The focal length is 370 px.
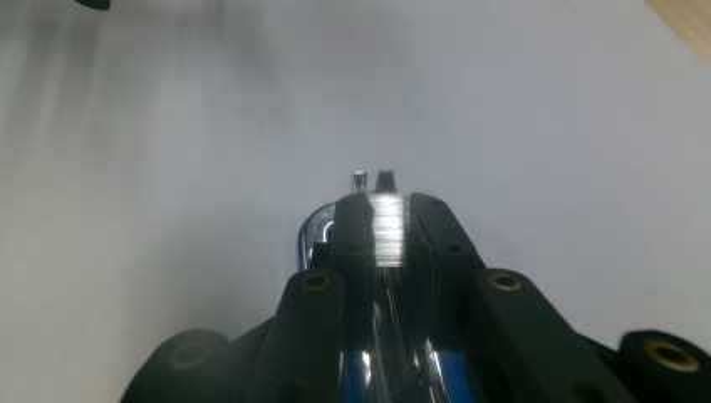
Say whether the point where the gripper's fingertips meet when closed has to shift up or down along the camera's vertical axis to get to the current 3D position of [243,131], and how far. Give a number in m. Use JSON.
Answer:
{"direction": "up", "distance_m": 0.042}

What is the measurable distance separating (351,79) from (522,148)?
10.0 cm

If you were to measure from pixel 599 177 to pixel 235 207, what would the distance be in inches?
6.84

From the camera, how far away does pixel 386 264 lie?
0.09 metres

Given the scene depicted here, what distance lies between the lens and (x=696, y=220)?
6.51 inches

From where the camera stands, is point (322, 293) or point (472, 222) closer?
point (322, 293)

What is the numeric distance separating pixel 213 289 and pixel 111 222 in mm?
57

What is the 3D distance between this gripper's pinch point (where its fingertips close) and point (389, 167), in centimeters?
6.8

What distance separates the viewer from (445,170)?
17.6 centimetres

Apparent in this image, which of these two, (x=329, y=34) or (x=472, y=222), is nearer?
(x=472, y=222)

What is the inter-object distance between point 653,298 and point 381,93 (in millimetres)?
156

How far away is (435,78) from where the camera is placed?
211 mm

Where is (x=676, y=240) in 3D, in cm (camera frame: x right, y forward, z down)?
(14.2, 16.0, 1.8)

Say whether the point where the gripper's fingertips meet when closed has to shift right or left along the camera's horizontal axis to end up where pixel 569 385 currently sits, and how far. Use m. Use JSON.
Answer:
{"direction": "right", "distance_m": 0.019}

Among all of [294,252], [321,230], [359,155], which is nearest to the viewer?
[321,230]

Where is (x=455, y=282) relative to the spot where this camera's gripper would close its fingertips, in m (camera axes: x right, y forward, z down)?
(0.012, -0.038, 0.010)

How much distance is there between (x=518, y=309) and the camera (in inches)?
2.40

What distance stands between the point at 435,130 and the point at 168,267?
0.460ft

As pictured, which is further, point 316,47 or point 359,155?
point 316,47

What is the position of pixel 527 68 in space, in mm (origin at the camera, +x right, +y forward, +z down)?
(104, 219, -80)

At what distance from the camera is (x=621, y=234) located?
0.527 feet

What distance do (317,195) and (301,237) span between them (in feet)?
0.09

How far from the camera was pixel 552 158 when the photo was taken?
0.598ft

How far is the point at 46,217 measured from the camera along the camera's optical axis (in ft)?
0.51

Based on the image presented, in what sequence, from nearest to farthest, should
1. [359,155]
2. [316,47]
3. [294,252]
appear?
[294,252] < [359,155] < [316,47]

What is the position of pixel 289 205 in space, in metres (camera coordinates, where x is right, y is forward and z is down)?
(-0.029, 0.163, 0.002)

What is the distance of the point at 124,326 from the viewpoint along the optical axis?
13.4cm
